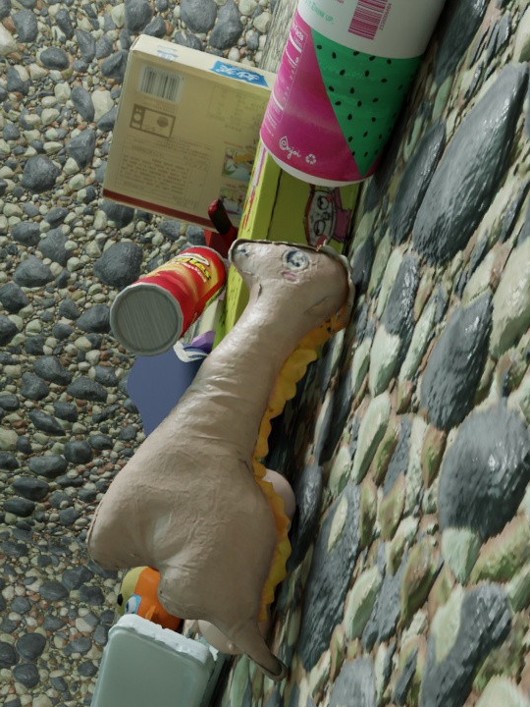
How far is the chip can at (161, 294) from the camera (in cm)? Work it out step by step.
Edges: (120, 344), (215, 250)
Real size across the line of sight ≈ 10.3 cm
Apparent size = √((215 − 120)² + (344 − 250)²) = 134 px
Focal length ≈ 900 px
Distance from the camera = focal length × real size / apparent size = 900 × 10.3 / 134 = 69.2 cm
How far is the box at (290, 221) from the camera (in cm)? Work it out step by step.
Edges: (264, 144), (216, 341)
Real size across the line of sight ≈ 16.5 cm
Apparent size = √((264 − 216)² + (341 − 144)²) = 203 px
Distance from the camera = focal length × real size / apparent size = 900 × 16.5 / 203 = 73.2 cm
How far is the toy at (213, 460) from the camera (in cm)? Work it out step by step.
Edges: (286, 242), (213, 647)
Real size across the line of sight ≈ 27.0 cm
Apparent size = √((286 − 213)² + (647 − 242)²) = 412 px
Distance from the camera = focal length × real size / apparent size = 900 × 27.0 / 412 = 59.0 cm
